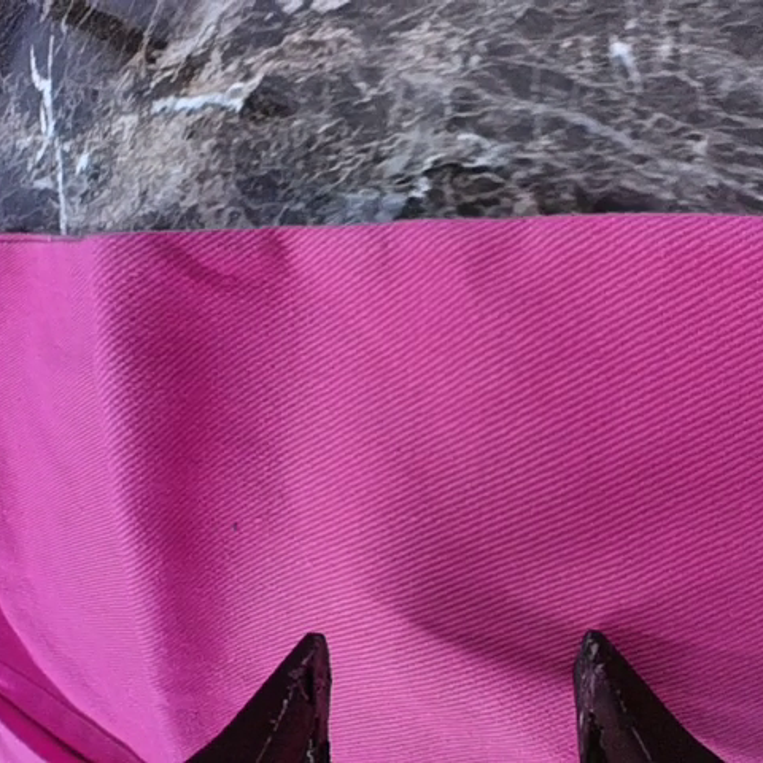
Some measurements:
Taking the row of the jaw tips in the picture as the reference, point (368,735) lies below it.
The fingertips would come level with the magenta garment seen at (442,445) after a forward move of 24 mm.
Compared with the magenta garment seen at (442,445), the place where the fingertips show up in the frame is lower.
